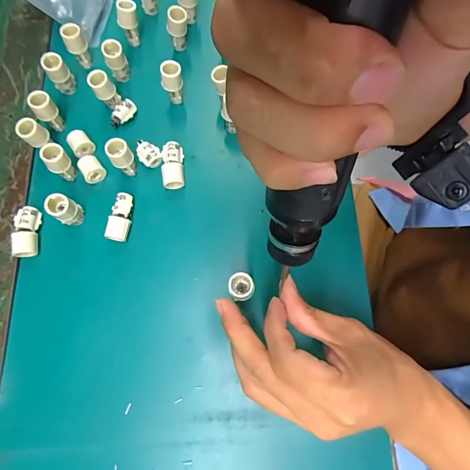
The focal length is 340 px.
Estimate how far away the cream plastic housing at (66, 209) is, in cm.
29.3
